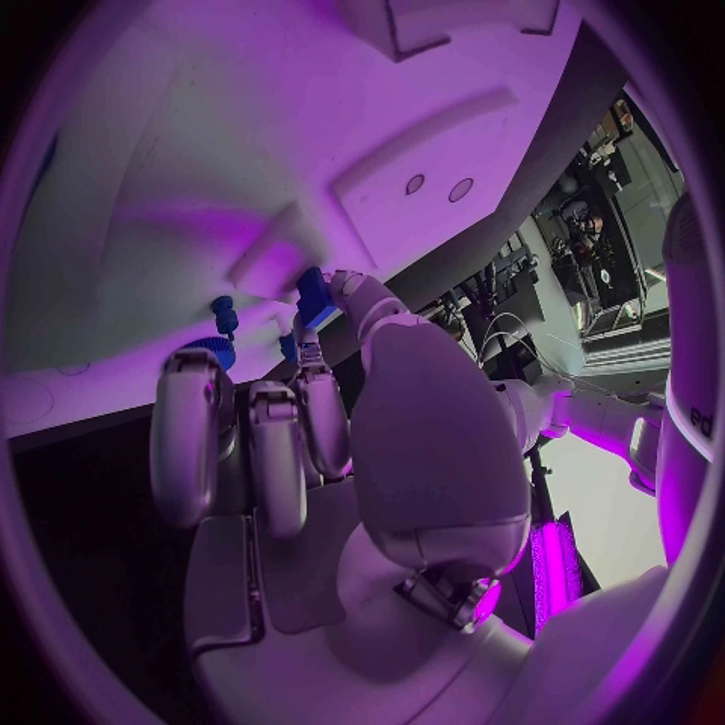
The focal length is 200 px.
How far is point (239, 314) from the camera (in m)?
0.133
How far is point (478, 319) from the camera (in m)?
1.198
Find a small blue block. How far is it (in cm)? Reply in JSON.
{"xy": [316, 302], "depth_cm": 11.7}
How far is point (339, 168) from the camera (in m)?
0.077
